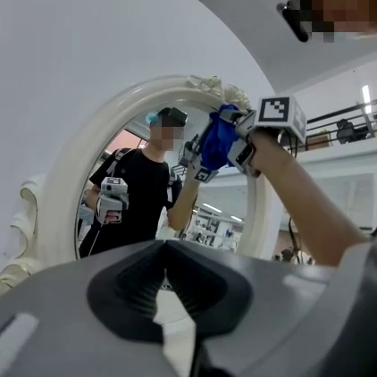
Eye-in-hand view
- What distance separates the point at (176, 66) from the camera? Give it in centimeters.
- About 26.8cm.
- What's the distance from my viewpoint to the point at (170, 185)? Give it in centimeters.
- About 77.9cm.
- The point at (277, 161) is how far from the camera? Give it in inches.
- About 8.7in.
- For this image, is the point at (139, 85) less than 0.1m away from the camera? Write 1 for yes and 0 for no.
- 0
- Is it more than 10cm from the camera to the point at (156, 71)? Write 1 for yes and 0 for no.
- 1
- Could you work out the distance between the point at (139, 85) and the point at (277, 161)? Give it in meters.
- About 0.301m.
